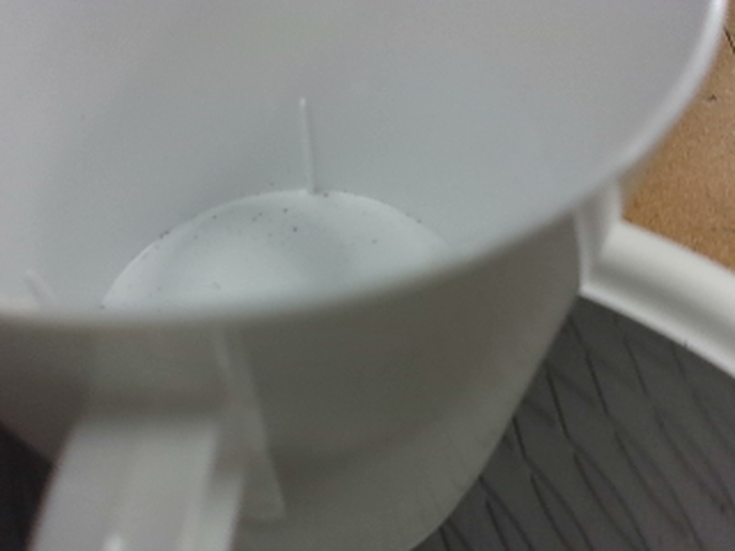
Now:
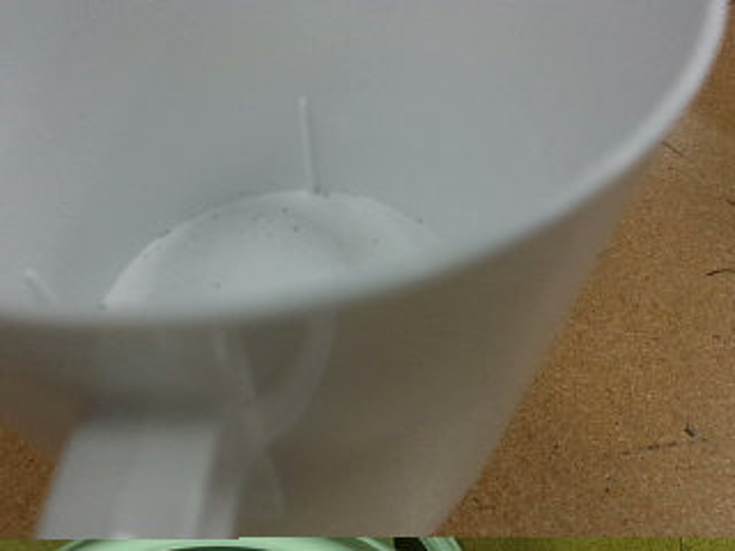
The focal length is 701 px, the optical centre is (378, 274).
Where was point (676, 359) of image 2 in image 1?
out of view
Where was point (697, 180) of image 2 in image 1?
out of view
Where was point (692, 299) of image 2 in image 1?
out of view
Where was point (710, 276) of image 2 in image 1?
out of view
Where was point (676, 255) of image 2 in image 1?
out of view
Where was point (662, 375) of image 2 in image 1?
out of view
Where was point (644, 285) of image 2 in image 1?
out of view
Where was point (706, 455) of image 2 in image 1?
out of view
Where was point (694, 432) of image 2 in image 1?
out of view
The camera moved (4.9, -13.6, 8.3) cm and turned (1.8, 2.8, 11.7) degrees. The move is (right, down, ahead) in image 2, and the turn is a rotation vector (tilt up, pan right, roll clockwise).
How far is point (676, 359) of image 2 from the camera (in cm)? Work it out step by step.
In image 1: out of view, so can't triangulate
Depth ≈ 37.8 cm
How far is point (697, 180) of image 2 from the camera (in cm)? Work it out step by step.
In image 1: out of view, so can't triangulate
Depth ≈ 46.7 cm
